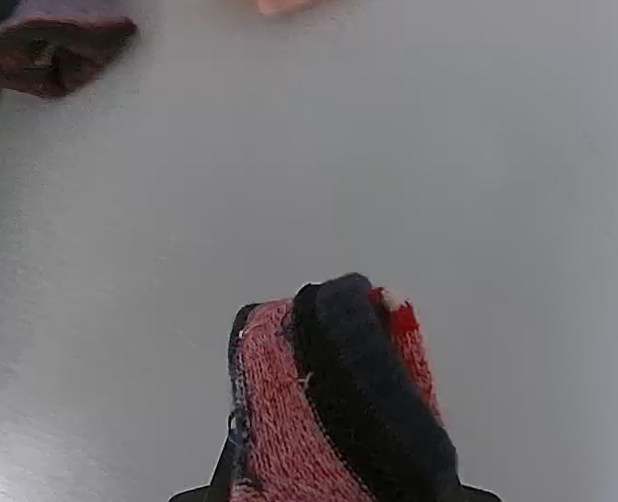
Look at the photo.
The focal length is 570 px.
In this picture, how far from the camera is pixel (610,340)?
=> 22 centimeters
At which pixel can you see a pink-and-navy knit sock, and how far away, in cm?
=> (327,485), 8 centimeters
